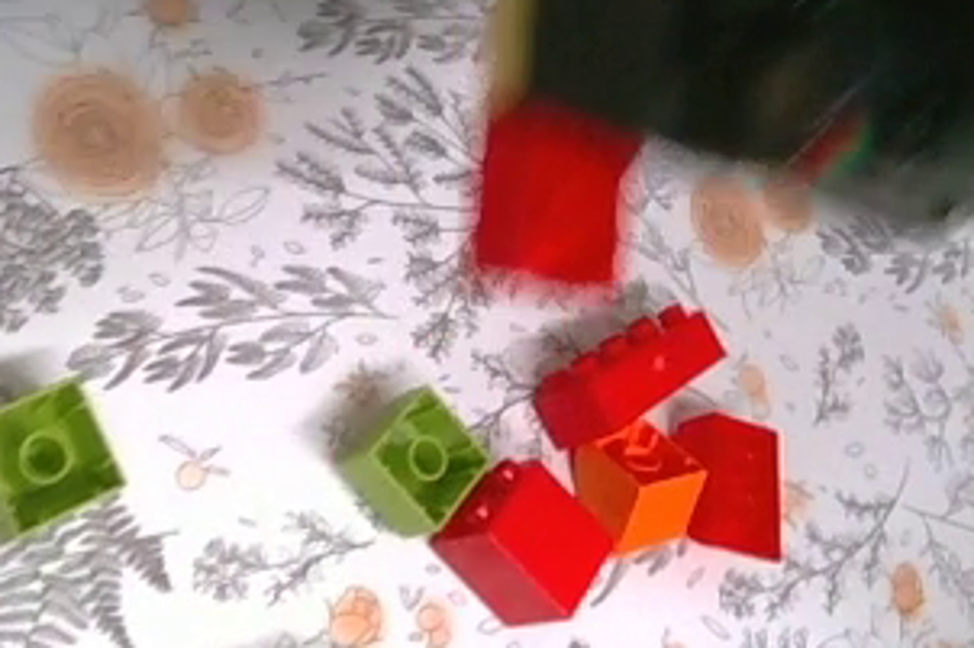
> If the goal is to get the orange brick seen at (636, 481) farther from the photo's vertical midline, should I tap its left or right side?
left
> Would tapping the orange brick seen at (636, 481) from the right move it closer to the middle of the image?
yes
